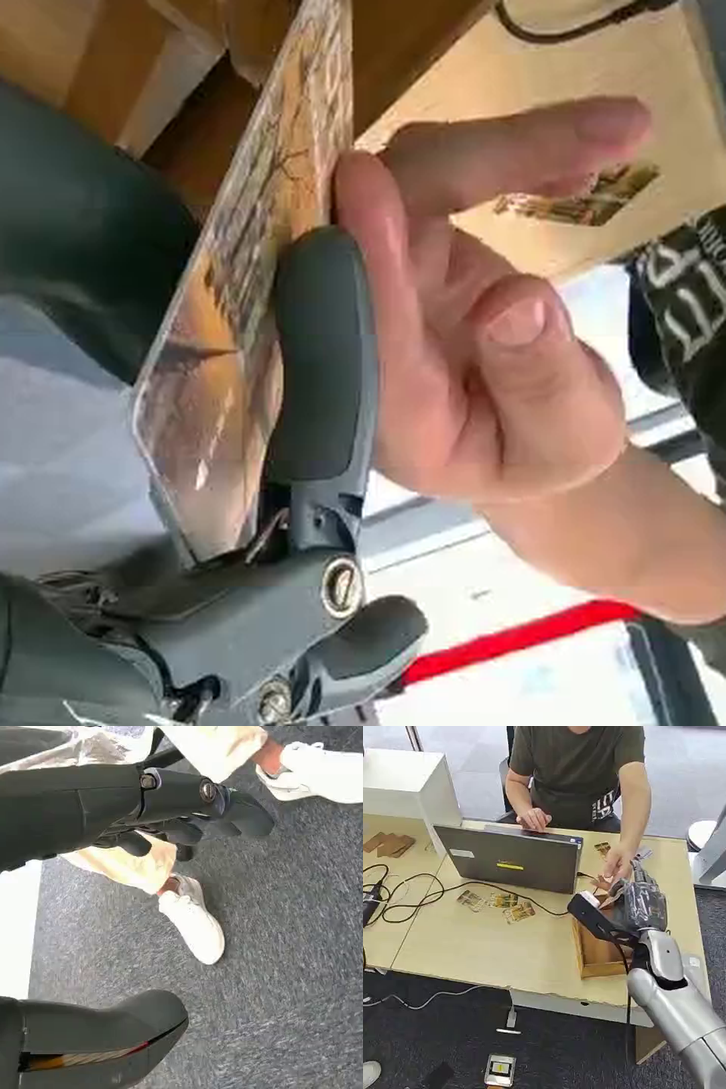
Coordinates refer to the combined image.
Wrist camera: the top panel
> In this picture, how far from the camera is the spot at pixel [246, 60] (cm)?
20.3cm
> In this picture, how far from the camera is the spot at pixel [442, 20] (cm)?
18.8cm
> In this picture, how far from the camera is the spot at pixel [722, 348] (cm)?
76.4cm
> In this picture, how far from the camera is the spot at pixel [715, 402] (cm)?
76.0cm
